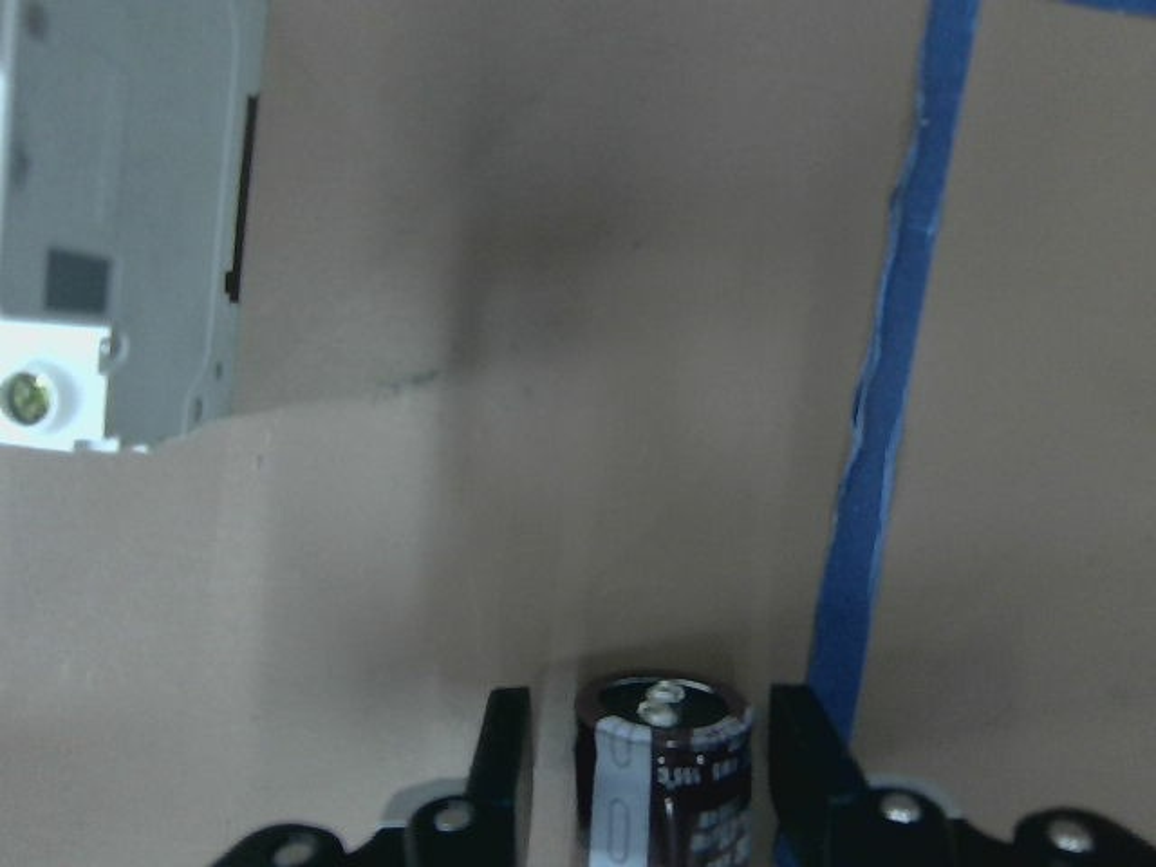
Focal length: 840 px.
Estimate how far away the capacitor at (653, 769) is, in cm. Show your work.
Actual size ~ 2.8 cm
Edge pixels: (577, 769), (750, 769)
Size in pixels = 750 - 577 = 173 px
Depth = focal length * actual size / size in pixels = 840 * 2.8 / 173 = 13.6 cm
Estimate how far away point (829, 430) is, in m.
0.15
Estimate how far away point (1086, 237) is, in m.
0.15
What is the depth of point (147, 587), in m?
0.15
